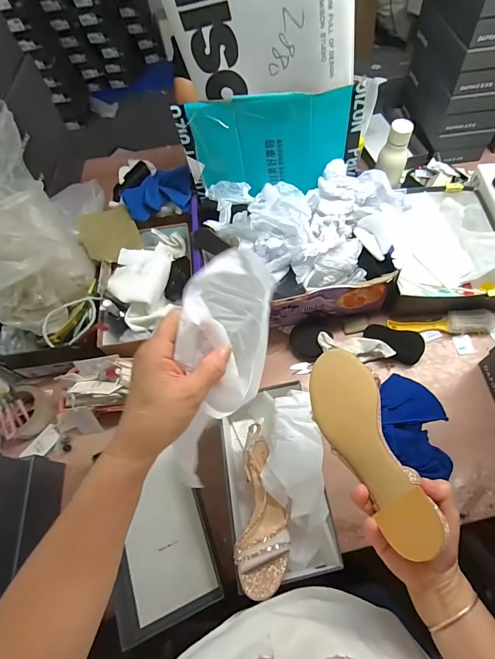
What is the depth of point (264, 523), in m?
0.508
